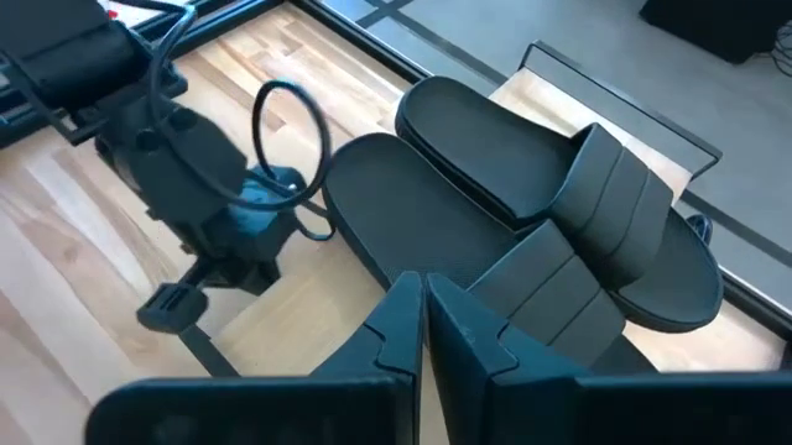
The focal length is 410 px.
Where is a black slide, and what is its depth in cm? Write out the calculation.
Position in the image: (537, 174)
Opposite edges: (426, 81), (721, 302)
Size in pixels = √((721 - 426)² + (302 - 81)²) = 369 px
True size ≈ 27.8 cm
Distance from the camera = focal length × true size / size in pixels = 410 × 27.8 / 369 = 30.9 cm
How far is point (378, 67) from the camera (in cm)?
62.0
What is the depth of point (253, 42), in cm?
61.7
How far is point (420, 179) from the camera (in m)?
0.307
